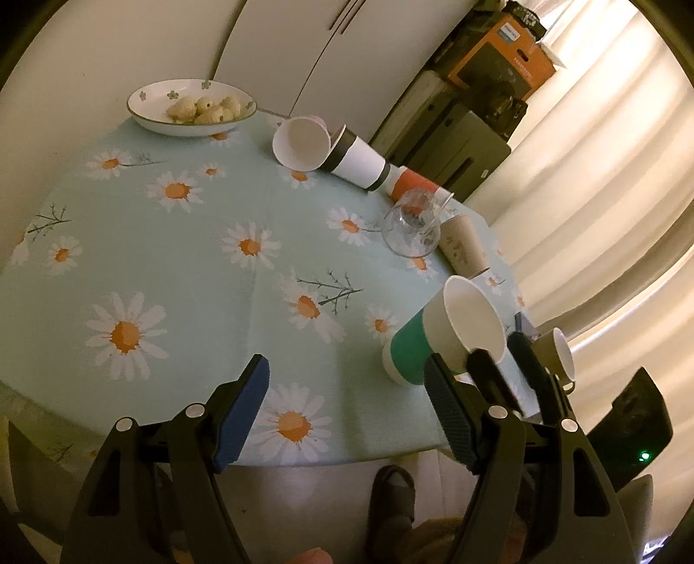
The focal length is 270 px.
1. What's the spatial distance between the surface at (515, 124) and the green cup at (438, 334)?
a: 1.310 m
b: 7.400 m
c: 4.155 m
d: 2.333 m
a
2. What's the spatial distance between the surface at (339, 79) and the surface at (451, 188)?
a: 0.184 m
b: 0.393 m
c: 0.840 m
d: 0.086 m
c
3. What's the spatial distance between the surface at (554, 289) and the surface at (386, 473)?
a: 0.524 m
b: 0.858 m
b
